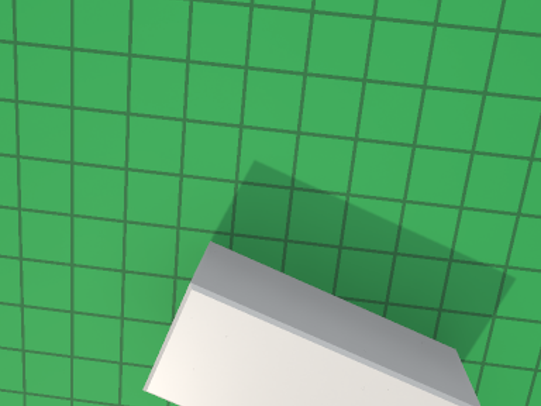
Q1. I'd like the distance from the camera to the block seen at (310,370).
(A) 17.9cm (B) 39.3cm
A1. A

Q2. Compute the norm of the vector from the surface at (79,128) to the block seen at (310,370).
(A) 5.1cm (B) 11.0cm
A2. B

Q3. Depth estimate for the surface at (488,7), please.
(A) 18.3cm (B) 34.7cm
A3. A

